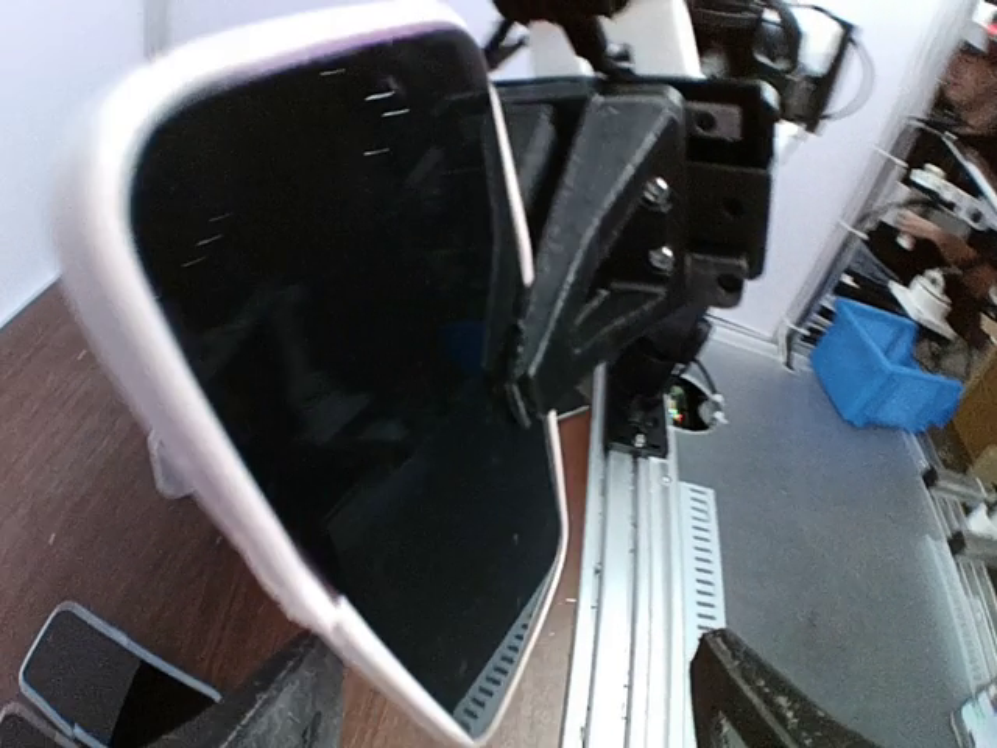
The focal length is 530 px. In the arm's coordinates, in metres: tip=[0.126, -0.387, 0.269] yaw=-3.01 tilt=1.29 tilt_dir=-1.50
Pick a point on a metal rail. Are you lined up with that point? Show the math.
Metal rail: at (623, 592)
Spot straight below the gripper: below the picture
Gap right in the picture ≈ 0.137 m
Gap up in the picture ≈ 0.155 m
Picture right, in the arm's axes = (cos(yaw), sin(yaw)) = (cos(-3.01), sin(-3.01)) = (-0.991, -0.131)
Picture up, in the arm's axes = (-sin(yaw), cos(yaw)) = (0.131, -0.991)
Move = gap right × picture right + gap up × picture up = 0.137 × (-0.991, -0.131) + 0.155 × (0.131, -0.991) = (-0.115, -0.172) m
Goal = tip + move = (0.126, -0.387) + (-0.115, -0.172) = (0.011, -0.559) m
Length of the move = √((-0.115)² + (-0.172)²) = 0.207 m
Lined up (within 0.02 m)? 0.207 ≥ 0.02, so no
